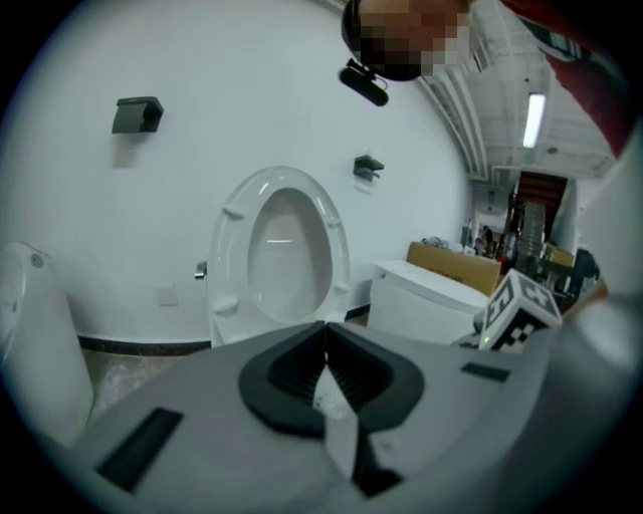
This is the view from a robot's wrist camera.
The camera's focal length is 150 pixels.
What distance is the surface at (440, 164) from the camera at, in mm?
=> 1361
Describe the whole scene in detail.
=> A gripper with black jaws points toward a white toilet whose seat is raised against a plain white wall. Other white fixtures stand to the left and right, dark holders are mounted on the wall, and a brown cardboard box sits on the right. A person with a blurred face leans in at the top right, with a cluttered room and a ceiling light behind.
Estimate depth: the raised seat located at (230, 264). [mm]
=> 269
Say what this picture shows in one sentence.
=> A wide-angle view from a gripper shows a white toilet with its seat up against a white wall, with a person leaning in at the top right.
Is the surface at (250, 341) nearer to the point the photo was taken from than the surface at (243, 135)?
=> yep
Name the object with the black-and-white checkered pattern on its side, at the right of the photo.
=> A cube with printed marker patterns
